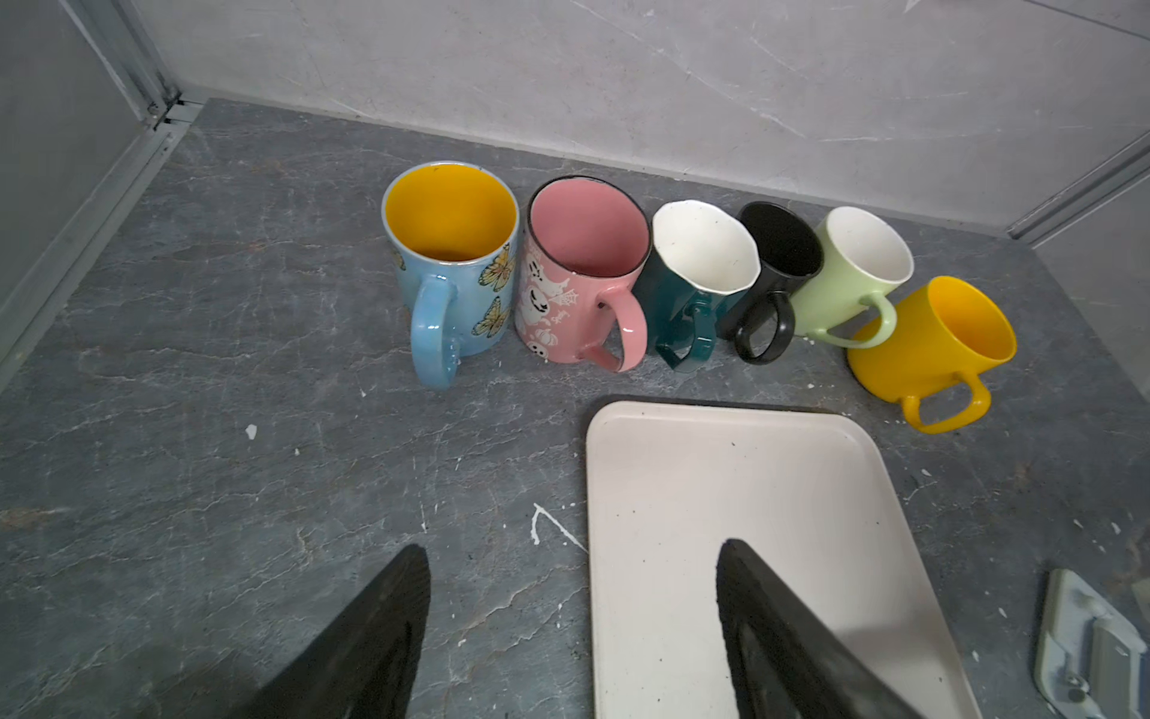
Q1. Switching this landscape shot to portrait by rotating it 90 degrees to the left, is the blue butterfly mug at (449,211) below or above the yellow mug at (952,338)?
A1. below

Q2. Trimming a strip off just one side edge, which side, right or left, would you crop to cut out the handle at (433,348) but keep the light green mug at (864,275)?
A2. left

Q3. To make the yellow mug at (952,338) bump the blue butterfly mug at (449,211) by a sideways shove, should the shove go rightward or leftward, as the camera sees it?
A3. leftward

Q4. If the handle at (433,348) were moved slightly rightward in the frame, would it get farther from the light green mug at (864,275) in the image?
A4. no

